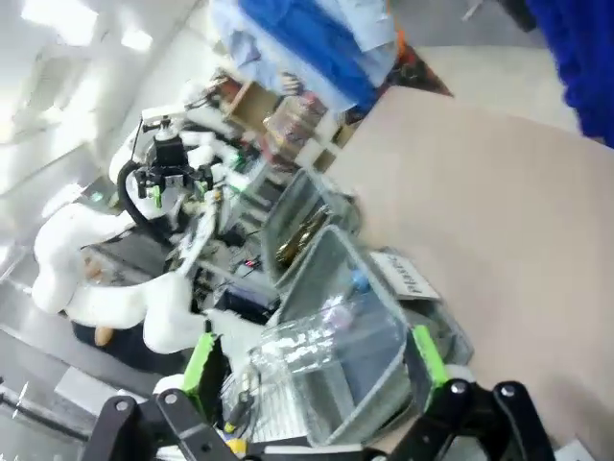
camera depth of the spot at [372, 394] ... 35.2 cm
camera depth of the spot at [80, 160] ... 383.2 cm
camera depth of the spot at [24, 133] ... 234.2 cm
